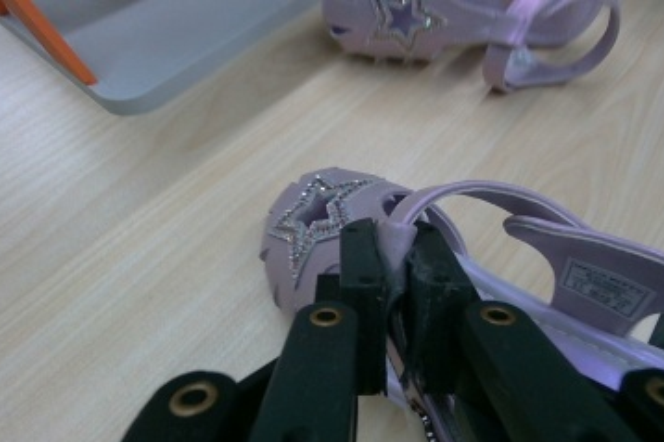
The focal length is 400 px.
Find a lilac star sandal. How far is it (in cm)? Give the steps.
Position in the image: (405, 30)
Opposite edges: (342, 45), (612, 45)
Apparent size = 612 - 342 = 270 px
Physical size: about 16.0 cm
Depth = focal length * physical size / apparent size = 400 * 16.0 / 270 = 23.7 cm
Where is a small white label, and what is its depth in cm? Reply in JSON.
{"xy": [590, 281], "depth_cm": 13.8}
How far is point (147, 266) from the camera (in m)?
0.19
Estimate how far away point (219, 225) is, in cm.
20.2
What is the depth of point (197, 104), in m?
0.25
